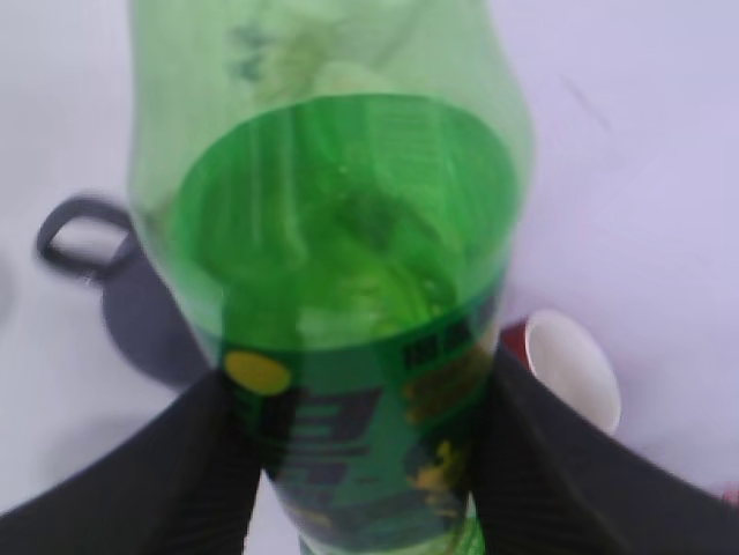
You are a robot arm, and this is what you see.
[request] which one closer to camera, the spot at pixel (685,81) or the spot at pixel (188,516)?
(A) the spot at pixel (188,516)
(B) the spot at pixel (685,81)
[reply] A
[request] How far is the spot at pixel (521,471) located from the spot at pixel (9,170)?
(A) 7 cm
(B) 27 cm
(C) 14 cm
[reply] B
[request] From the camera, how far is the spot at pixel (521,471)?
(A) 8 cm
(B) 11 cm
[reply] A
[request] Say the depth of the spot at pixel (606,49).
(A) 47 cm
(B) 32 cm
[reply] B
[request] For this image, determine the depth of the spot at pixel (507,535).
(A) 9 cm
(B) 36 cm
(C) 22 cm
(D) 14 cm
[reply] A
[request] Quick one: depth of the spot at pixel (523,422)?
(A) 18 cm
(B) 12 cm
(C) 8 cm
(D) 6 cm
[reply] C
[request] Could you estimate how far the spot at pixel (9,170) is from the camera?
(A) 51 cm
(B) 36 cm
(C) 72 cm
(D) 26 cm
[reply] D
